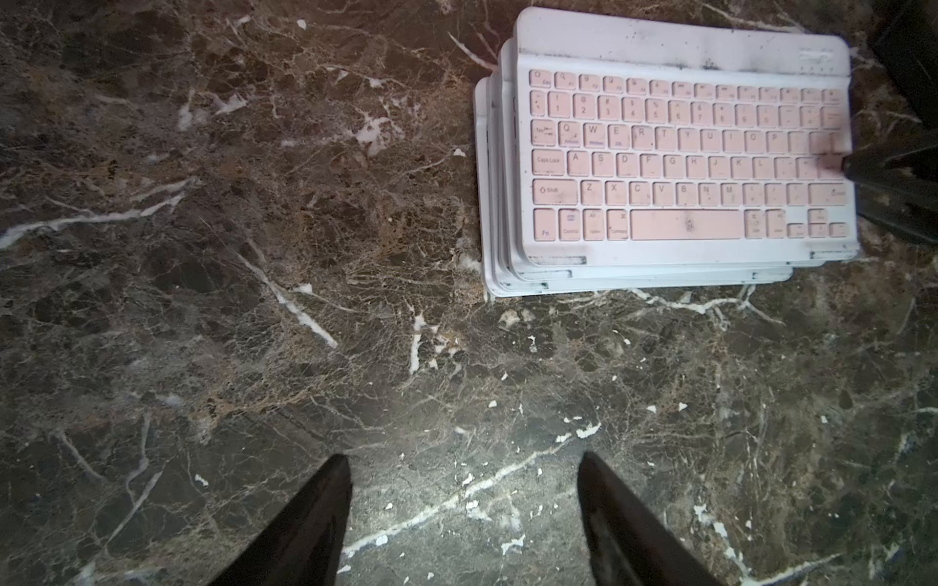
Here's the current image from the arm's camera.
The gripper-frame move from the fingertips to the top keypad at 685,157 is 158 mm right, 58 mm up and 182 mm forward.
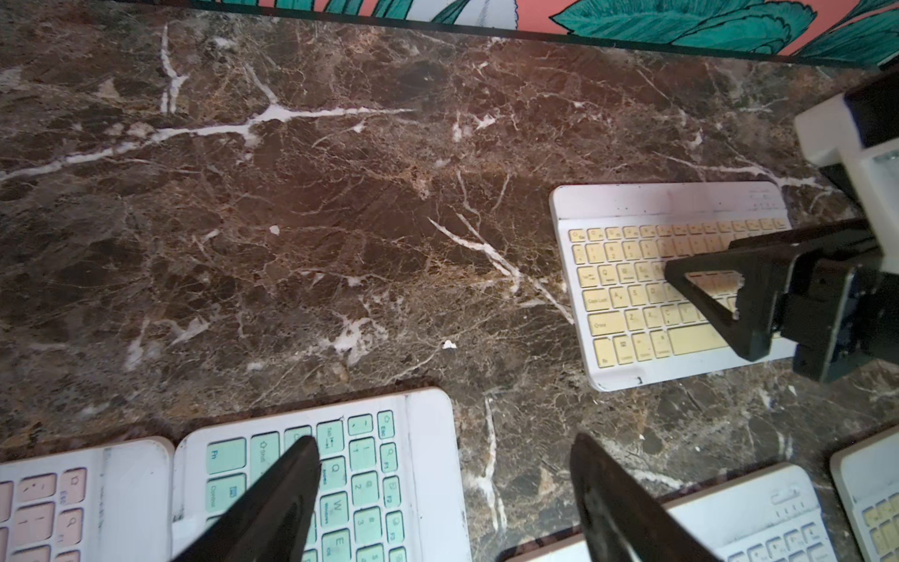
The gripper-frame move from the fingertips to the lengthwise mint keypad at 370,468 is 41 mm left, 86 mm down and 51 mm forward.
